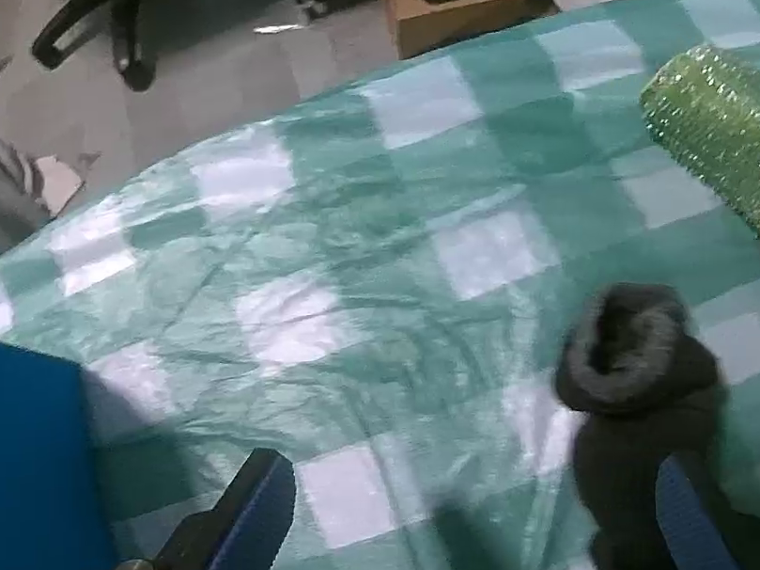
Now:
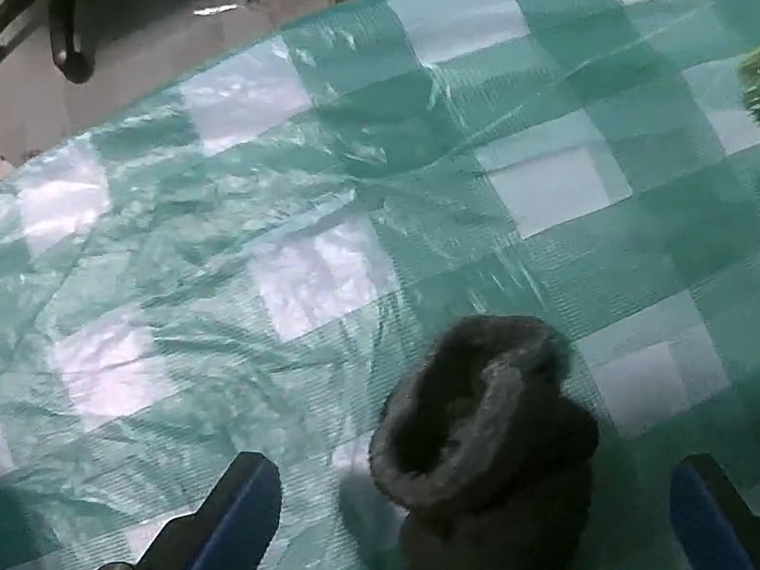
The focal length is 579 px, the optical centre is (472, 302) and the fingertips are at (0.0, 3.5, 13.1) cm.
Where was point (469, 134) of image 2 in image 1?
[605, 148]
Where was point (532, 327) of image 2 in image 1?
[665, 293]
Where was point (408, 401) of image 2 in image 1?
[591, 334]
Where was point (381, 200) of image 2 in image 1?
[542, 194]
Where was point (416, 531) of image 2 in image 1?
[595, 434]
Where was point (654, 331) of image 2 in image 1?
[746, 304]
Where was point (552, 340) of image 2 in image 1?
[681, 303]
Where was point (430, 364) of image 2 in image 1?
[601, 312]
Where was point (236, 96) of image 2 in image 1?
[413, 102]
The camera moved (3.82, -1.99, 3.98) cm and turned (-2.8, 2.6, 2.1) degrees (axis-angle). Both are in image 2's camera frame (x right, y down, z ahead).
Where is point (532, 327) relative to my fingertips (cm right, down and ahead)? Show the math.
Match in image 1: (665, 293)
Lens distortion: too large to triangulate
Depth ≈ 13.9 cm
Right of the camera = (x − centre x) × depth / focal length = (532 − 472) × 13.9 / 579 = 1.4 cm
Down from the camera = (y − centre y) × depth / focal length = (327 − 302) × 13.9 / 579 = 0.6 cm
Offset = (right, down, depth) − fingertips = (1.4, 0.6, 13.9) − (0.0, 3.5, 13.1) = (1.4, -2.9, 0.8) cm
Between the fingers? no
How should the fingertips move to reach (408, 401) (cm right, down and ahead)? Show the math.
Match in image 1: (591, 334)
Lens distortion: small
Without the rotation = (591, 334) rotated by (2.8, -2.6, -2.1) degrees = (564, 302)
Shift in x = 564 − 408 = 156 px
Pixels from centre = 564 − 472 = 92 px
Depth = (focal length × move right − pixels from centre × move ahead) / shift = (579 × 3.82 − 92 × 3.98) / 156 = (2211.78 − 366.16) / 156 = 1845.62 / 156 = 11.8 cm
Right of the camera = (x − centre x) × depth / focal length = (408 − 472) × 11.8 / 579 = -1.3 cm
Down from the camera = (y − centre y) × depth / focal length = (401 − 302) × 11.8 / 579 = 2.0 cm
Offset = (right, down, depth) − fingertips = (-1.3, 2.0, 11.8) − (0.0, 3.5, 13.1) = (-1.3, -1.5, -1.3) cm
Between the fingers? maybe
